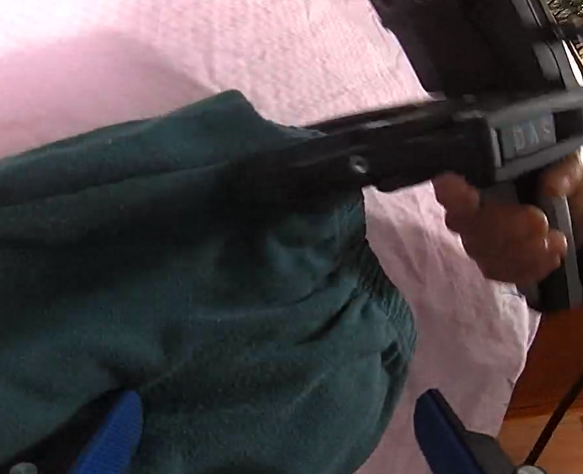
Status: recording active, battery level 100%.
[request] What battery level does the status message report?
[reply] 100%
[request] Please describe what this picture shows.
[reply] The picture shows a dark green garment with a ribbed edge lying on a pink cloth, with a black gripper-like device reaching over it from the right and two blue gripper tips at the bottom.
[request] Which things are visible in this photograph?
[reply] A dark green garment, a pink cloth, a black gripper-like device, part of a hand and two blue gripper tips are visible.
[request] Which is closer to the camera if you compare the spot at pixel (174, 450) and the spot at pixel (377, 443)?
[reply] The spot at pixel (174, 450)
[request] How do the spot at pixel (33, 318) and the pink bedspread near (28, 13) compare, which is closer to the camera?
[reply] The spot at pixel (33, 318)
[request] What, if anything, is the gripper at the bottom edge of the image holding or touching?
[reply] Its left tip appears to be touching the dark green fabric, while its right tip is open to the side.
